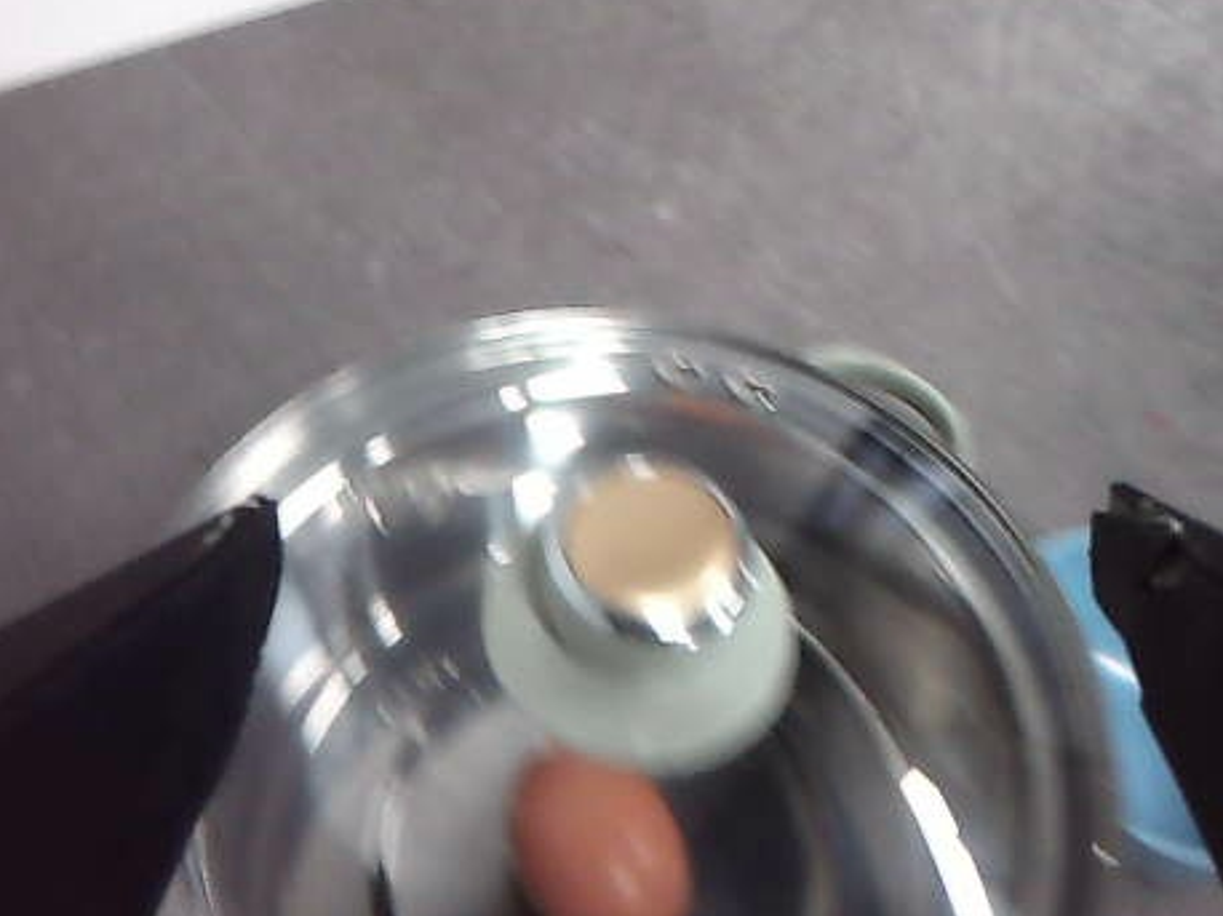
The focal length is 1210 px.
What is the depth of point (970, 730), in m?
0.337
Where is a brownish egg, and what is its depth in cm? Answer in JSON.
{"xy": [602, 847], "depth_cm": 32.0}
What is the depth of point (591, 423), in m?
0.375
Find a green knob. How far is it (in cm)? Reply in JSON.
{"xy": [636, 602], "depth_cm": 25.2}
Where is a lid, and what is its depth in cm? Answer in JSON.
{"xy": [887, 709], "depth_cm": 37.8}
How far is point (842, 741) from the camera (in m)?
0.386
